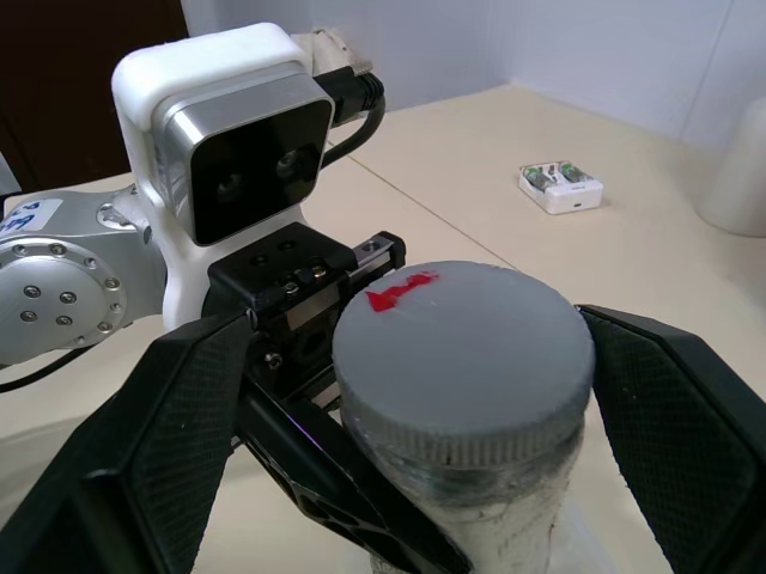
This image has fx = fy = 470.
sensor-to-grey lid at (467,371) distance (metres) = 0.08
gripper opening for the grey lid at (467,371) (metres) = 0.05
